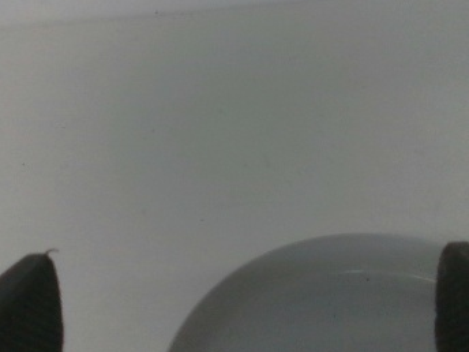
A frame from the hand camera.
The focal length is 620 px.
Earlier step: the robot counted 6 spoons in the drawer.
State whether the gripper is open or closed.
Open
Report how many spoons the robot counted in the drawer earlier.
The robot counted 6 spoons in the drawer.
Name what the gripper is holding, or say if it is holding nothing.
Nothing
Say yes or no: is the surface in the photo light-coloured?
Yes
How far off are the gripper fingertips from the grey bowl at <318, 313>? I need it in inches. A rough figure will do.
7 in
